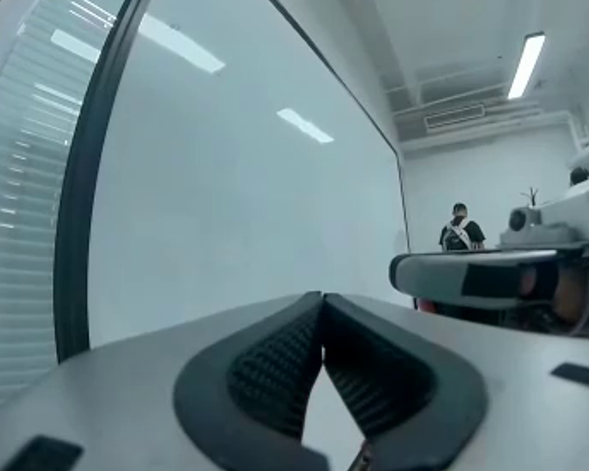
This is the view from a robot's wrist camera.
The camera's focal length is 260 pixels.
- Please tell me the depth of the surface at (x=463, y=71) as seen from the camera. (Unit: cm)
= 256
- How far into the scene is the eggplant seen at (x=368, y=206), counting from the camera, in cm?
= not found
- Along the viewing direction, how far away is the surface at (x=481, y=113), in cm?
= 298
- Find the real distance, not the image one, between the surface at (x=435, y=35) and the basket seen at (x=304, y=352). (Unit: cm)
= not in this picture
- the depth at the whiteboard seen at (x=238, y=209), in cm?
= 29
